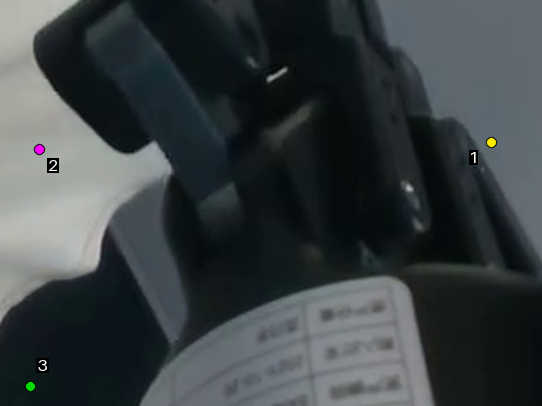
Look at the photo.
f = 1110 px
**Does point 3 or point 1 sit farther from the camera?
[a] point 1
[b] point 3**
b

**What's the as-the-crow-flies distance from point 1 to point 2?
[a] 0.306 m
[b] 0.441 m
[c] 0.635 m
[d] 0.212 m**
c

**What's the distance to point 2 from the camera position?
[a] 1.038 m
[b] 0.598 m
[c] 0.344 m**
b

